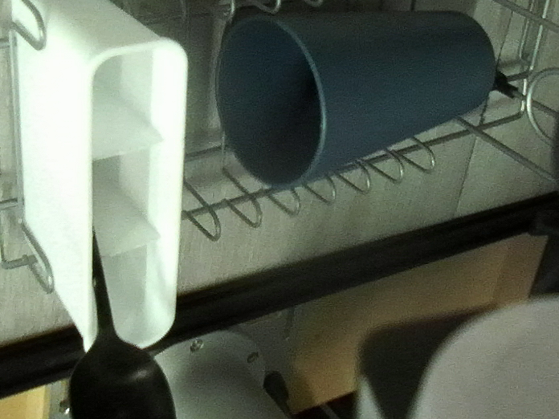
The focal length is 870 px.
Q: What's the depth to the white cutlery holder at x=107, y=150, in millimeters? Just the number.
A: 353
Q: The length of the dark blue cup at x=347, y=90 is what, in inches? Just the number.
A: 6.2
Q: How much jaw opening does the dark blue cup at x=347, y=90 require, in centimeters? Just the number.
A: 7.9
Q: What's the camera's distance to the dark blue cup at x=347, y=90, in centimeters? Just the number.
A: 42.3
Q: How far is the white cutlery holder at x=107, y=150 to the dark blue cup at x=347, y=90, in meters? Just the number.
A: 0.125
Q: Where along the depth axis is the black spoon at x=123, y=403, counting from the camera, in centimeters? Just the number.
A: 34.6
